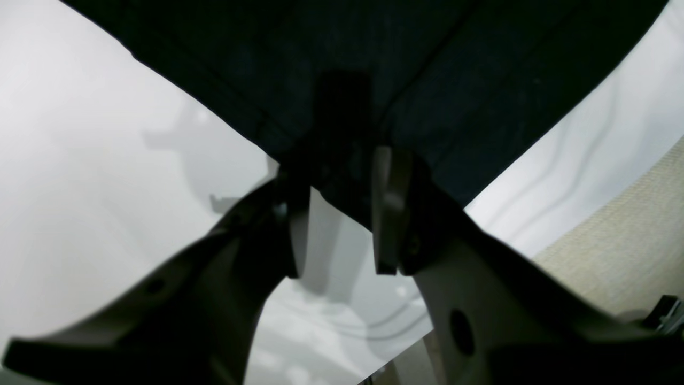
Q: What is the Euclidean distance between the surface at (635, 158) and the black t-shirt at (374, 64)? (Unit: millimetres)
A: 189 mm.
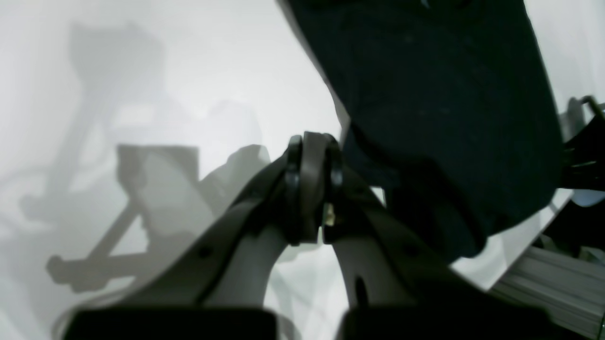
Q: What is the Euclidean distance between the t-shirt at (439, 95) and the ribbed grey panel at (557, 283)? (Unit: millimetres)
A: 255 mm.
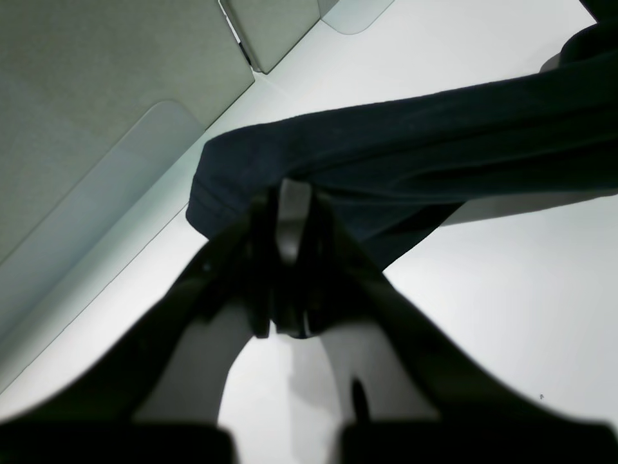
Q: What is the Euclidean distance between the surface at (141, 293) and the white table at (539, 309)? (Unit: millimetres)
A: 465 mm.
